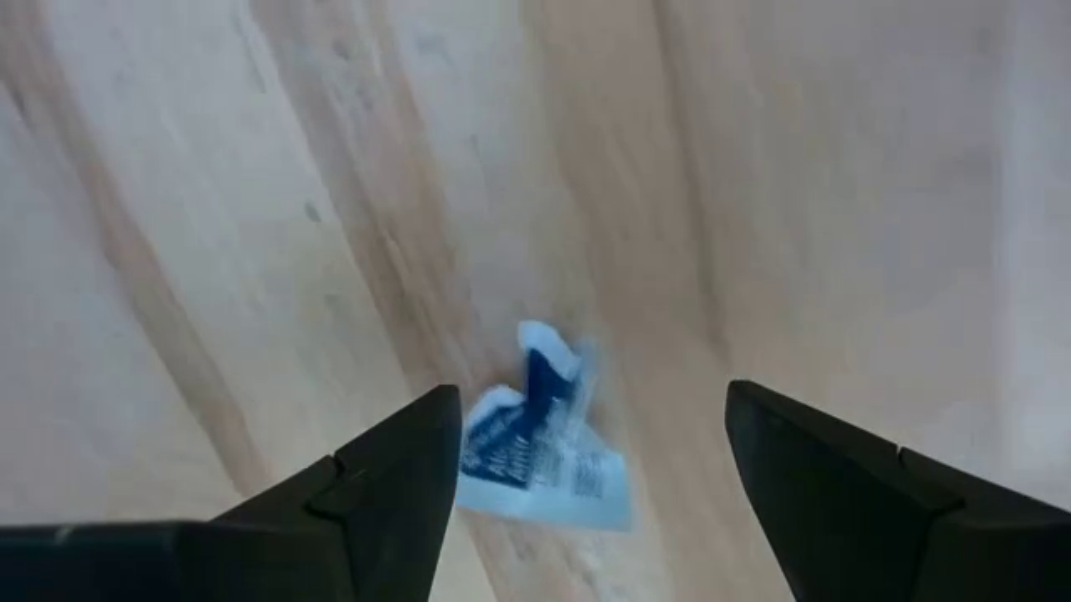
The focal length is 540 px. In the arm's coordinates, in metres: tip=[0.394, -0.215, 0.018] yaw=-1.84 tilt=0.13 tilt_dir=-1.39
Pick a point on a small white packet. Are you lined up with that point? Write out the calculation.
Small white packet: at (544, 475)
Where the gripper would land: (578, 375)
Error right in the image ≈ -0.008 m
Error up in the image ≈ -0.024 m
Image right, in the arm's axes = (cos(yaw), sin(yaw)) = (cos(-1.84), sin(-1.84)) = (-0.266, -0.964)
Image up, in the arm's axes = (-sin(yaw), cos(yaw)) = (0.964, -0.266)
Move = error right × image right + error up × image up = -0.008 × (-0.266, -0.964) + (-0.024) × (0.964, -0.266) = (-0.021, 0.014) m
Target = tip + move = (0.394, -0.215) + (-0.021, 0.014) = (0.373, -0.201) m
Distance to move = √((-0.021)² + 0.014²) = 0.025 m
Lined up (within 0.02 m)? 0.025 ≥ 0.02, so no
